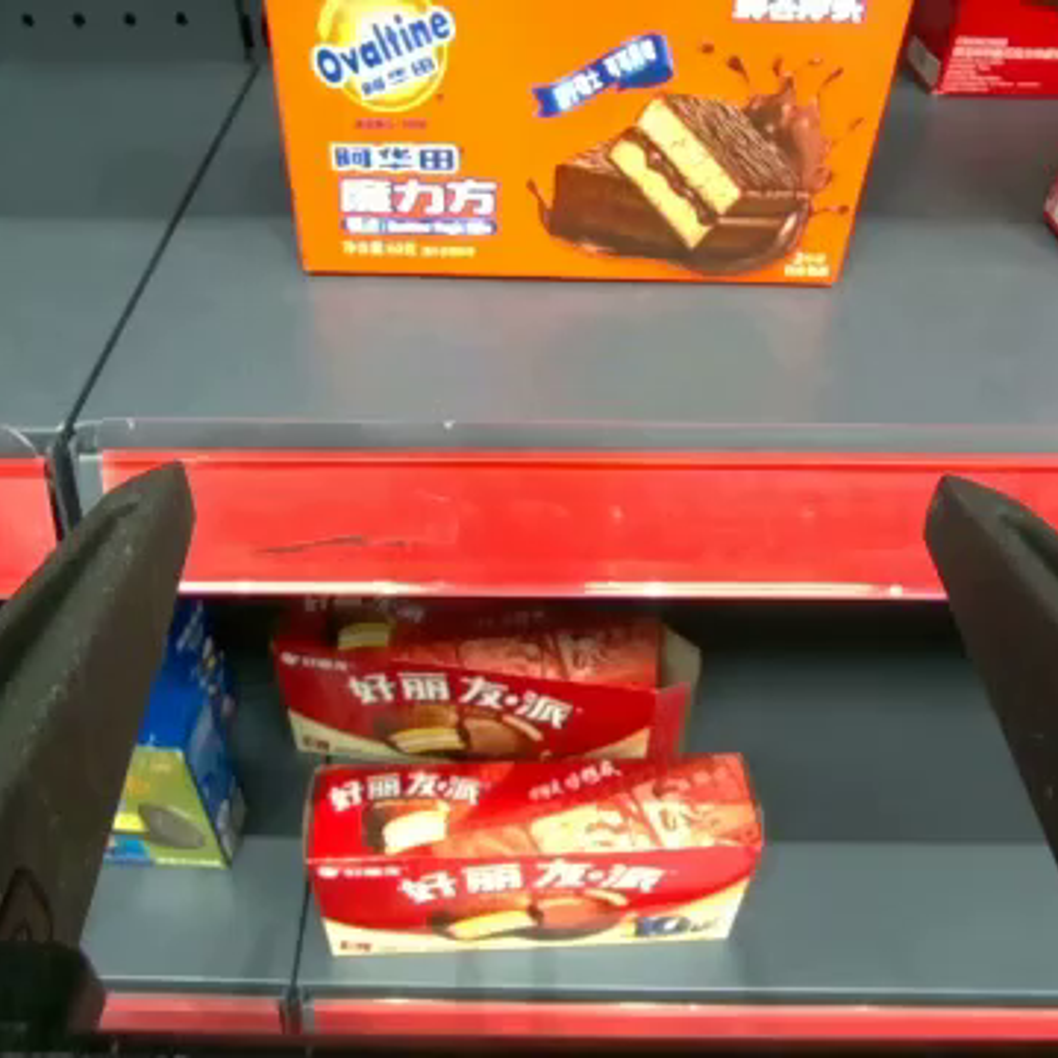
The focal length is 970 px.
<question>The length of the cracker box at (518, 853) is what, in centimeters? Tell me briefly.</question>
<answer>It's 23.4 cm long.</answer>
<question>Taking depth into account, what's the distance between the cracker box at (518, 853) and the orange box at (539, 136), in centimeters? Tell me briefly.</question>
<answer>35.6 cm</answer>
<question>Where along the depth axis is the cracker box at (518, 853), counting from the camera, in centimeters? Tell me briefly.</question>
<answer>Approximately 50.0 cm.</answer>
